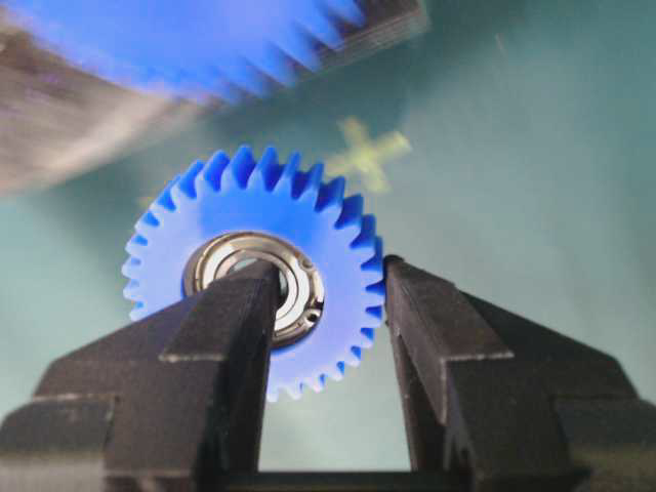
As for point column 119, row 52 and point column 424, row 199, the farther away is point column 424, row 199.
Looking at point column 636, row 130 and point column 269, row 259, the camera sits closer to point column 269, row 259.
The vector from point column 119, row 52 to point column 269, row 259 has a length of 0.06 m.
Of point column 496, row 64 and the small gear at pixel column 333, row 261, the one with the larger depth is point column 496, row 64.
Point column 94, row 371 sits 0.09 m from the camera.
